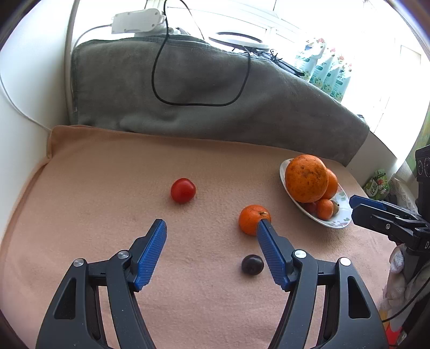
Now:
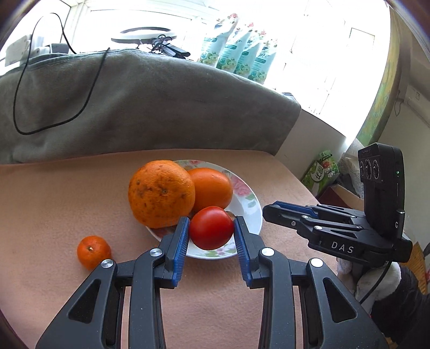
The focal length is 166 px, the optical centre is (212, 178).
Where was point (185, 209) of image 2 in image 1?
[324, 190]
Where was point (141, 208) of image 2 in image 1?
[304, 185]
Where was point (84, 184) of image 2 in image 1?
[221, 163]
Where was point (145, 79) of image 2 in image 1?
[283, 90]
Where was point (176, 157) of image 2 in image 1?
[287, 156]
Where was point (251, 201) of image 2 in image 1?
[342, 197]
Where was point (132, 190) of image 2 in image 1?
[296, 172]
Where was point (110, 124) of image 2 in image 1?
[250, 118]
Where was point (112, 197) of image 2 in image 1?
[251, 178]
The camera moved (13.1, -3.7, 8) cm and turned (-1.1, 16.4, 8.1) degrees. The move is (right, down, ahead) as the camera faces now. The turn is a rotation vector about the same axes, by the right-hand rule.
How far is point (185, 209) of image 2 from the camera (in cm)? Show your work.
In image 1: (324, 190)
Lens distortion: too large to triangulate
Estimated depth: about 16.2 cm
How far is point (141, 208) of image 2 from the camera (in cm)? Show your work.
In image 1: (304, 185)
Lens distortion: too large to triangulate
Estimated depth: about 14.5 cm
